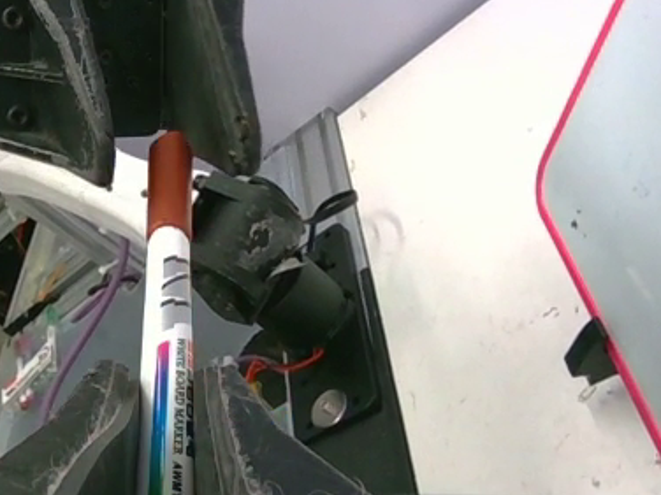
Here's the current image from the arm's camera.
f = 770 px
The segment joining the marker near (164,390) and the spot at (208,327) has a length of 57.9 centimeters.
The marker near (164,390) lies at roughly 13.3 centimeters from the camera.
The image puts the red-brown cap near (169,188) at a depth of 18.7 centimeters.
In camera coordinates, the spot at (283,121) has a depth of 81.7 centimeters.
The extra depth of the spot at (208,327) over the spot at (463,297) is 17.0 centimeters.
